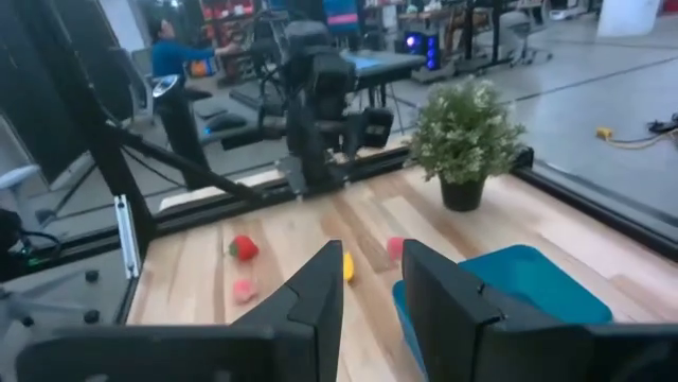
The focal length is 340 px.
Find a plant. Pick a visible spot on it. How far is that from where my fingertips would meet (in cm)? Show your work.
Where the fingertips would meet: at (373, 252), depth ≈ 10.9 cm
Plant: at (464, 143), depth ≈ 51.1 cm
Forward = object depth - fingertip depth = 51.1 - 10.9 = 40.2 cm
Right of the fingertips ≈ 17.5 cm
Down from the fingertips ≈ -9.2 cm
Distance = √(forward² + right² + down²) = √(40.2² + 17.5² + (-9.2)²) = 44.8 cm
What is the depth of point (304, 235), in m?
0.63
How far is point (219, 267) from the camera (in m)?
0.58
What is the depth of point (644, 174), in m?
2.23
